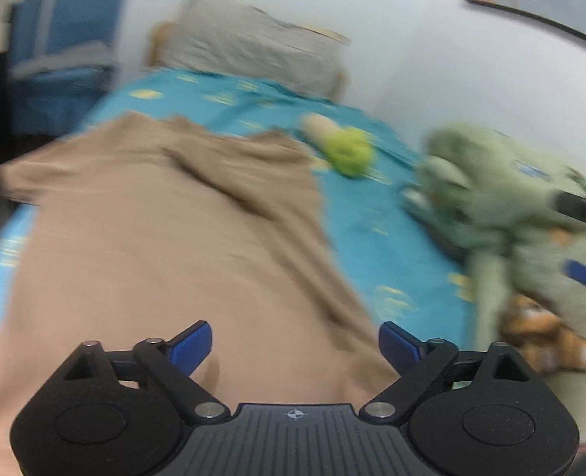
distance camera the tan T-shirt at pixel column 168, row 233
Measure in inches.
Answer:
approximately 10.9 inches
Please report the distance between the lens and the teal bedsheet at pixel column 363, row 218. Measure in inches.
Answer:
approximately 17.4 inches
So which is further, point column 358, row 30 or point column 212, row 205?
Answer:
point column 358, row 30
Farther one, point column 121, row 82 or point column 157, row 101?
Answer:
point column 121, row 82
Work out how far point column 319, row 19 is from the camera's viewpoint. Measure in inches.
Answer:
approximately 39.9 inches
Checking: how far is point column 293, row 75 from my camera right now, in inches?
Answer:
approximately 38.2 inches
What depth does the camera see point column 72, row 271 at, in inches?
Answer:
approximately 8.5 inches
